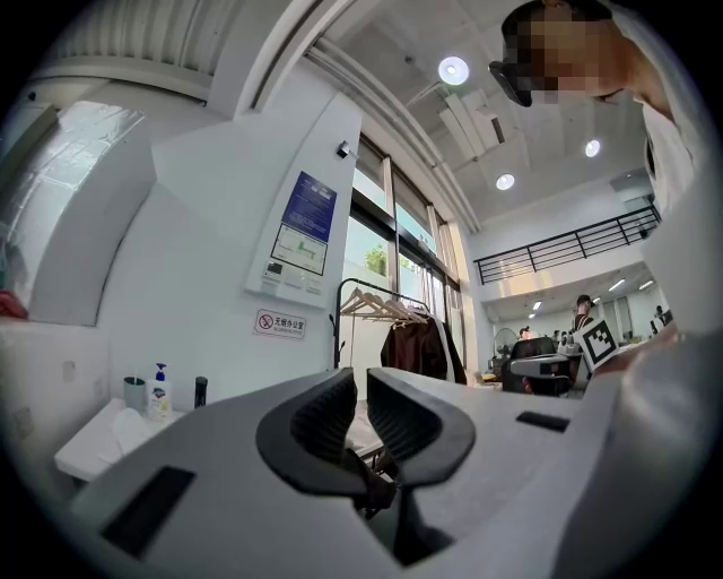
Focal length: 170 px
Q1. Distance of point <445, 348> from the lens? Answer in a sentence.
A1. In camera coordinates, point <445, 348> has a depth of 1090 mm.

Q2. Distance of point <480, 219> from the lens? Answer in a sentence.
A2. In camera coordinates, point <480, 219> has a depth of 4740 mm.

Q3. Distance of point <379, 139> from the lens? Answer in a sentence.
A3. In camera coordinates, point <379, 139> has a depth of 2650 mm.

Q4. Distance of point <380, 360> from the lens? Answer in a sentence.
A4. In camera coordinates, point <380, 360> has a depth of 1498 mm.

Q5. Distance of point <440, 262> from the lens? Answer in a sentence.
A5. In camera coordinates, point <440, 262> has a depth of 3079 mm.

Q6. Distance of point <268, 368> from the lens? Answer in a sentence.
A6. In camera coordinates, point <268, 368> has a depth of 685 mm.

